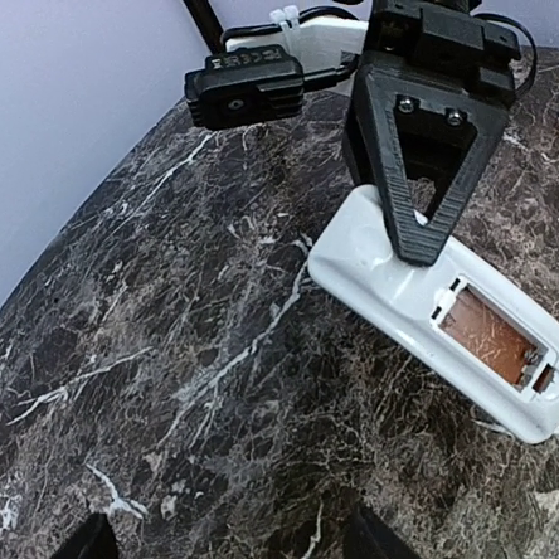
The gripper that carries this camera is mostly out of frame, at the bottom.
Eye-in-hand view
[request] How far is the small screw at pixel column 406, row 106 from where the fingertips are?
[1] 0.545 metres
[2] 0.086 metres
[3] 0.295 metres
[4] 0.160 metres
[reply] 4
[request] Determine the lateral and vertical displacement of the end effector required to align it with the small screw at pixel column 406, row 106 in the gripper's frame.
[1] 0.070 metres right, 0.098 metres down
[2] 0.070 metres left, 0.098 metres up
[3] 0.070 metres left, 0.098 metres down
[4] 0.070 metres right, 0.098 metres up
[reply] 4
